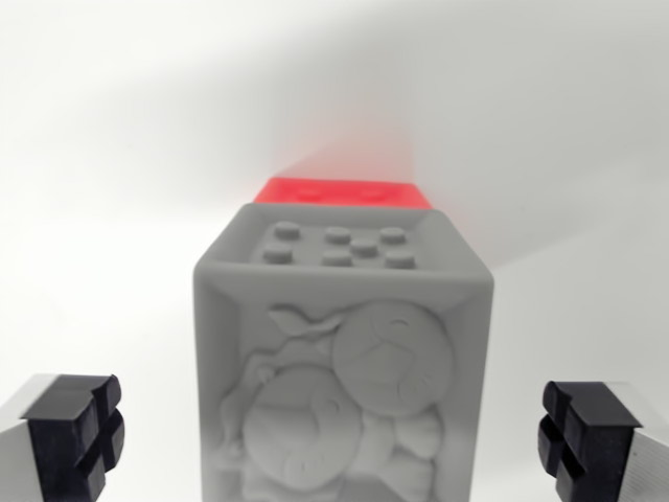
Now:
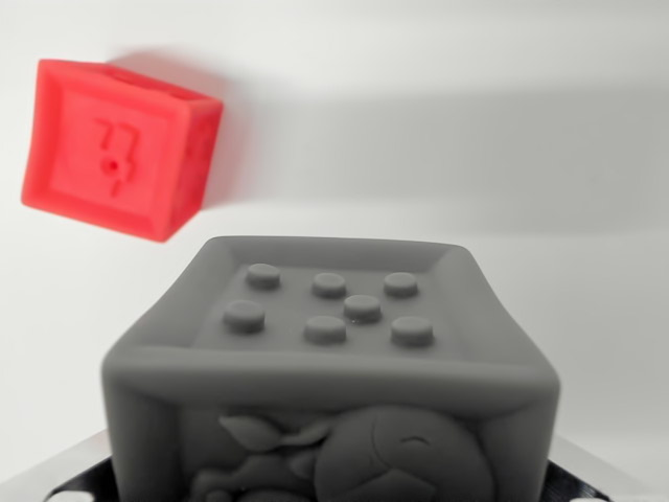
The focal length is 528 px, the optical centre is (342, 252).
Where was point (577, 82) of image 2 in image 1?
out of view
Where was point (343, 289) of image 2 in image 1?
moved
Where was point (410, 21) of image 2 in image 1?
[629, 30]
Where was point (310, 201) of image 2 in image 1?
[536, 270]
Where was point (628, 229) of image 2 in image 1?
out of view
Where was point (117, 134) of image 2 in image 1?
hidden
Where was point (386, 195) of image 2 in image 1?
[629, 240]
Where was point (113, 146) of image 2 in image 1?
hidden
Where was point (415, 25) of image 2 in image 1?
[636, 33]
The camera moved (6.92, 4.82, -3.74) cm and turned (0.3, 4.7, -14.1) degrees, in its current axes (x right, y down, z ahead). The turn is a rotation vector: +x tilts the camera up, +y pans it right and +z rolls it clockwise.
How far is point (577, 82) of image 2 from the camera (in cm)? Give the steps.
Match in image 1: out of view, so can't triangulate
Estimated depth ≈ 23.4 cm
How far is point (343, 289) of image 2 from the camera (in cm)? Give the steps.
Match in image 1: it moved, so can't triangulate
Estimated depth ≈ 8.9 cm
